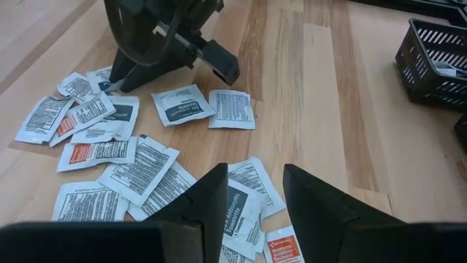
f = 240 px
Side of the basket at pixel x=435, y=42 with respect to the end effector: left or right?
From what I can see, right.

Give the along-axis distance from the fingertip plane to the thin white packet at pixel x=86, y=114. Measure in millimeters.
124 mm forward.

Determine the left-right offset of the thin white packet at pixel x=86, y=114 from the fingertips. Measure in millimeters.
Best guess: 154 mm to the left.

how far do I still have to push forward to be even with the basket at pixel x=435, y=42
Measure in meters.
Roughly 0.249 m ahead of the tips.

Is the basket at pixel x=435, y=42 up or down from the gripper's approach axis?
It's up.

